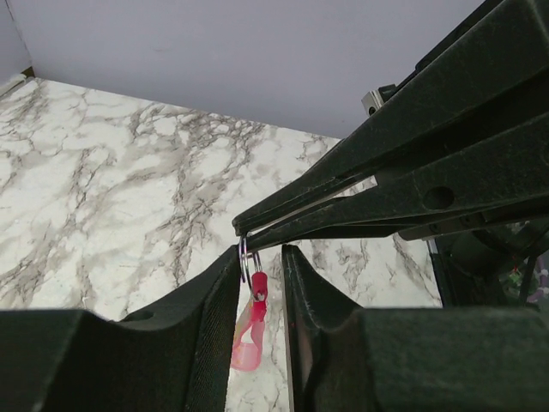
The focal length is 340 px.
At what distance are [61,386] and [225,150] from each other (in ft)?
1.775

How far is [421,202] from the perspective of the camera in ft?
0.348

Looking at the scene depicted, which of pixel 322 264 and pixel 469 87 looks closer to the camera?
pixel 469 87

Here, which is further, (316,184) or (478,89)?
(316,184)

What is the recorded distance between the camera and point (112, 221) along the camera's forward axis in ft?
1.365

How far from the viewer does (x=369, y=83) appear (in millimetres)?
603

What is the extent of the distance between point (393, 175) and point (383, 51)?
1.748ft

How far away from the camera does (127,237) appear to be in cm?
40.4

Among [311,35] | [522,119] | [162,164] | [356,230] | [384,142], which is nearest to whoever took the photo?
[522,119]

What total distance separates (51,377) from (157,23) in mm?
668

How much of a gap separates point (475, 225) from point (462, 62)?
2.63 inches

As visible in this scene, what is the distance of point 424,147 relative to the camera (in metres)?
0.110

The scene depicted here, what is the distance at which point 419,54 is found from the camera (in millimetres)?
559

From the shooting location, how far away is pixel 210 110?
673 mm

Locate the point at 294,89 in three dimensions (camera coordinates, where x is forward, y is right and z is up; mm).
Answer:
(626, 32, 225)

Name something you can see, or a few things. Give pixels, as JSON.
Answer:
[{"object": "keyring", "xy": [244, 255]}]

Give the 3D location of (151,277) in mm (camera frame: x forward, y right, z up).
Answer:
(371, -140, -74)

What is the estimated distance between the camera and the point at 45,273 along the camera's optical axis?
354 millimetres
